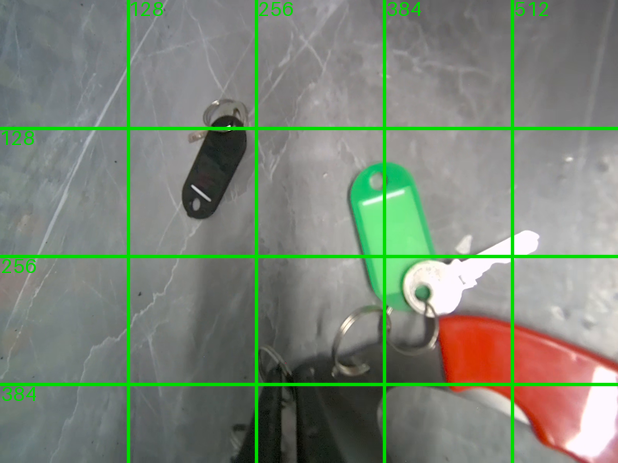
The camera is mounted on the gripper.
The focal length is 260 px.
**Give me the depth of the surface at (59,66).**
180 mm.

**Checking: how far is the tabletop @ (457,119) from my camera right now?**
90 mm.

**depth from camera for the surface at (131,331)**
136 mm.

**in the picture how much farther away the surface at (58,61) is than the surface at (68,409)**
29 mm.

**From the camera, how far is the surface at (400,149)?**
95 mm.

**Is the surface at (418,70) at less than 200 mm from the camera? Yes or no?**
Yes.

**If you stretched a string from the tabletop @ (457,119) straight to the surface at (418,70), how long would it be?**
22 mm.

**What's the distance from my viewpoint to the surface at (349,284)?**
98 mm.

